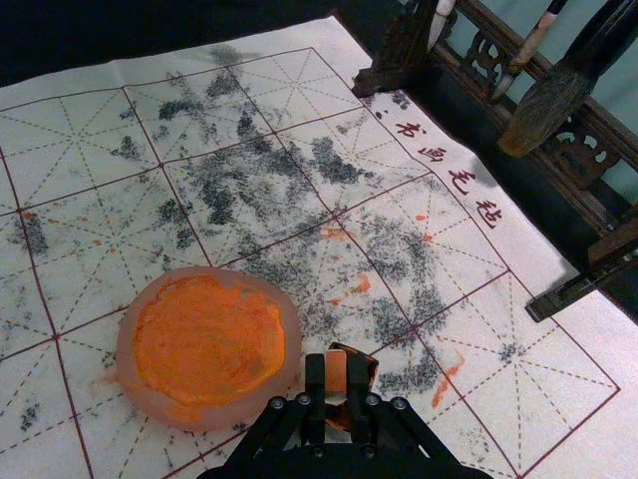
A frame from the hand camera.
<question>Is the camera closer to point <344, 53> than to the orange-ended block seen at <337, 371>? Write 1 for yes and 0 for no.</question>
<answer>0</answer>
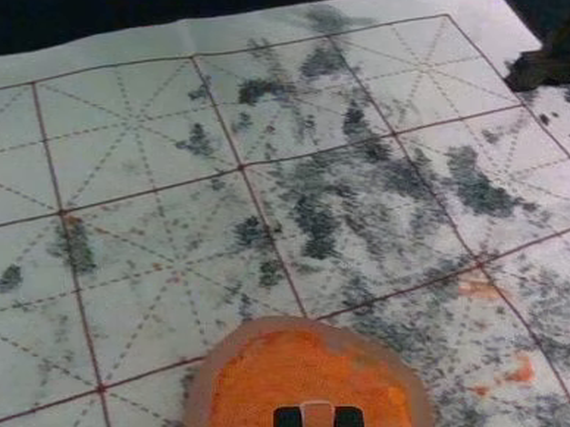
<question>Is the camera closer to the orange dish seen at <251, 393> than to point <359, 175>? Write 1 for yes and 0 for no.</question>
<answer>1</answer>
